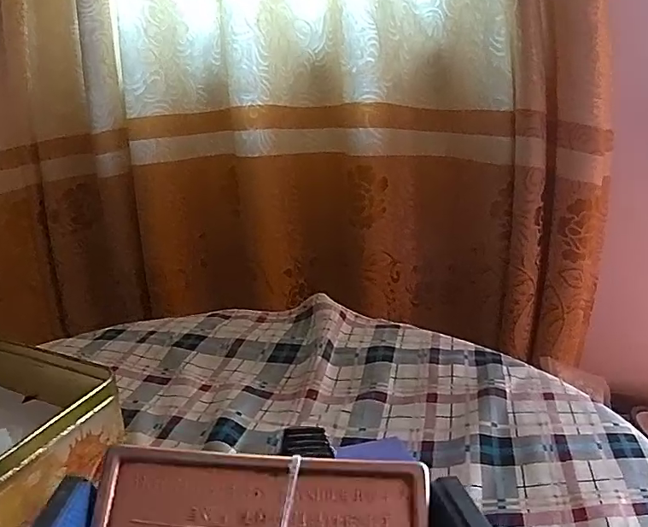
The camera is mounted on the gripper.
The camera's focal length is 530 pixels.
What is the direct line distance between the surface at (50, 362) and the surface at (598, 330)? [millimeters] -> roughly 752 mm
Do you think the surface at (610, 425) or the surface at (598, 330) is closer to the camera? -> the surface at (610, 425)
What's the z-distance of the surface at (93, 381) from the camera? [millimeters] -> roughly 288 mm
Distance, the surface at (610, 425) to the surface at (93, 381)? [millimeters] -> roughly 317 mm
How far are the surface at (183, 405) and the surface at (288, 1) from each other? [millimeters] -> roughly 536 mm
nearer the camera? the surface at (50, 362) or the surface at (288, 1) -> the surface at (50, 362)
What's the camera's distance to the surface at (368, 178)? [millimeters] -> roughly 626 mm
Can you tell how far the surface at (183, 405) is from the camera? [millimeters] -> roughly 331 mm
